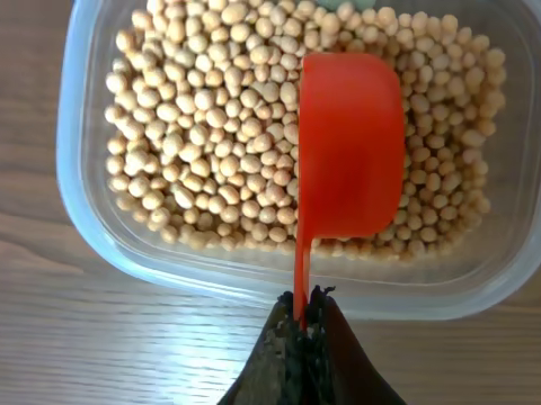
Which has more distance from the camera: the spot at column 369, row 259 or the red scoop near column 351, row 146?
The spot at column 369, row 259
